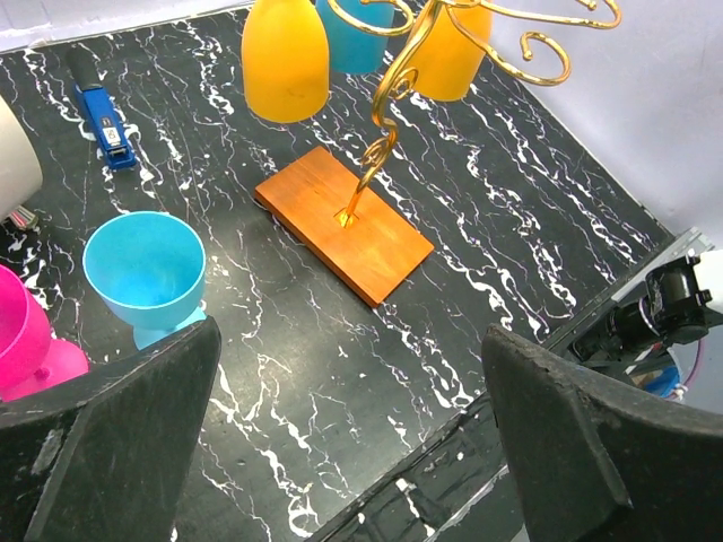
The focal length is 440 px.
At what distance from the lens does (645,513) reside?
6.6cm

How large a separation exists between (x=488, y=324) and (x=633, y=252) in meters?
0.315

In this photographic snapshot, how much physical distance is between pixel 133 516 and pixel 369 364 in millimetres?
420

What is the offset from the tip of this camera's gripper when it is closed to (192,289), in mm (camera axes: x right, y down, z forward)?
(-116, -7, 176)

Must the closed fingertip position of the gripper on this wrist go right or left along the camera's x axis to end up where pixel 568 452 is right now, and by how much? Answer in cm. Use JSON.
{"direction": "right", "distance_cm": 4.5}

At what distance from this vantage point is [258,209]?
1.838ft

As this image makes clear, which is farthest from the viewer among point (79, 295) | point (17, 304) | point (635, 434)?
point (79, 295)

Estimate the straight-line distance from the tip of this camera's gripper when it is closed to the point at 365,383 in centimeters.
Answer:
36.1

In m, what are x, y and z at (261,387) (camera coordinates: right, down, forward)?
(-0.096, 0.120, 0.465)

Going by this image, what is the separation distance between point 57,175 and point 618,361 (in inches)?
29.24

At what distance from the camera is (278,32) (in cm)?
35.2

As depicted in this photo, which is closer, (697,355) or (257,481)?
(257,481)

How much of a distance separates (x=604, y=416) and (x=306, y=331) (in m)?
0.441

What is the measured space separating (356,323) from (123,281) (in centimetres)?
25.4

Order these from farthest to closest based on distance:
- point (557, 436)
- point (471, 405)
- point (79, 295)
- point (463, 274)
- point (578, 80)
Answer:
point (578, 80), point (463, 274), point (471, 405), point (79, 295), point (557, 436)

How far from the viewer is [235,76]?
0.652m

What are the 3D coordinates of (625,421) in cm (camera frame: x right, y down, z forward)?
(4.4, 2.4, 7.1)

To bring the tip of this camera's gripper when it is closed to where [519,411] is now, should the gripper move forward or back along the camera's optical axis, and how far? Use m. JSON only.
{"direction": "back", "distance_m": 0.034}

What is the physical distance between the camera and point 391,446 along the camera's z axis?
0.471 metres

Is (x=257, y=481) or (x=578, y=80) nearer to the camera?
(x=257, y=481)

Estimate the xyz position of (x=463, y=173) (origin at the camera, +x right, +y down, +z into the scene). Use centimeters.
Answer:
(16.9, -15.4, 67.9)

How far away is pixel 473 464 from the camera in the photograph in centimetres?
48.5

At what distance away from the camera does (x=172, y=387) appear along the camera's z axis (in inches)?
4.43

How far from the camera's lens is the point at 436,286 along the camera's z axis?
0.575 meters

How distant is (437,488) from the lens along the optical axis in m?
0.465

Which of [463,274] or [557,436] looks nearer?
[557,436]

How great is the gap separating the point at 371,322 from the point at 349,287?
0.162ft
